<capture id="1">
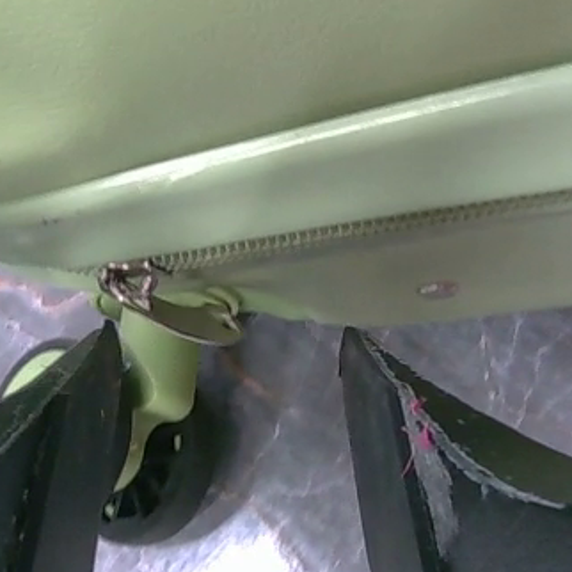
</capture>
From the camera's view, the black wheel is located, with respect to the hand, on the left.
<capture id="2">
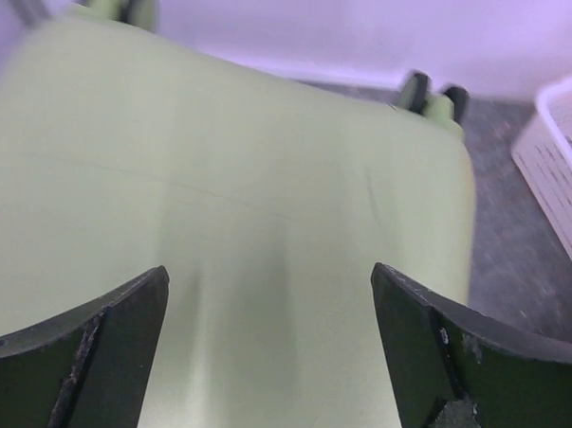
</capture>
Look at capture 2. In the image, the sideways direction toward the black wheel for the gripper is right.
